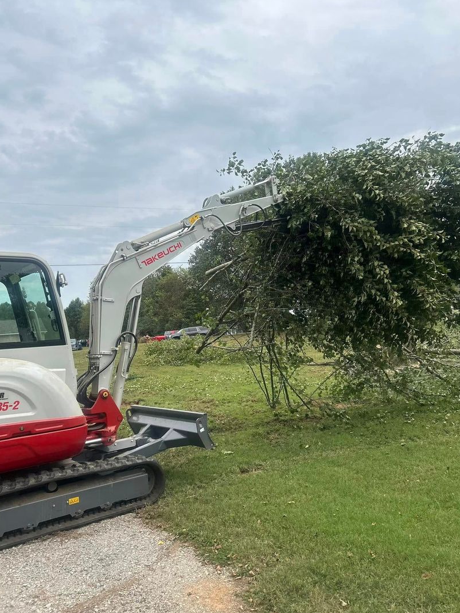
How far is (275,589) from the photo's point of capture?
383cm

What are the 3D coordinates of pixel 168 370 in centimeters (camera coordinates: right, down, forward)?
(-243, 256, 2071)

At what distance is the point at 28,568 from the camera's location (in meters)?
4.52

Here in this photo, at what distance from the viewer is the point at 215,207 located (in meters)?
7.52

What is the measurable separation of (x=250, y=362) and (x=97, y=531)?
4.31m

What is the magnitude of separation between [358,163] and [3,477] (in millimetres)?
6552

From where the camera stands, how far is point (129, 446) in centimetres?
660

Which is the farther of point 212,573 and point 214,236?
point 214,236

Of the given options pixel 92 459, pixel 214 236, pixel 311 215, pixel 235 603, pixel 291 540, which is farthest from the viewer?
pixel 214 236

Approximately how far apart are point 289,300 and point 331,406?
218 centimetres

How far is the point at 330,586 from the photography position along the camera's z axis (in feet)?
12.6

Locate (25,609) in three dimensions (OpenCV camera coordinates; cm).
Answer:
(-153, 228, 387)

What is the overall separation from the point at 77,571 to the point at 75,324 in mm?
42630

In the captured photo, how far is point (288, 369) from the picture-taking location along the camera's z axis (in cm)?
957

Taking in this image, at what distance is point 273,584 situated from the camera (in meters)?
3.89

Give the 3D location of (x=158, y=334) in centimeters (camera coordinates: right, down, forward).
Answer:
(-707, 278, 5154)

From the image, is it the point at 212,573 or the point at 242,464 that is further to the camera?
the point at 242,464

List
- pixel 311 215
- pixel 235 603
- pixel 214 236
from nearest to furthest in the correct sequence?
pixel 235 603
pixel 311 215
pixel 214 236

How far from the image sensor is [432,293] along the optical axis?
7.77 metres

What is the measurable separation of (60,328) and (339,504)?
3477 mm

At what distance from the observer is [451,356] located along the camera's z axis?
1100cm

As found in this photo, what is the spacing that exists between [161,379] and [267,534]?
1315 cm

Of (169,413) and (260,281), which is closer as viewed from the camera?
(169,413)
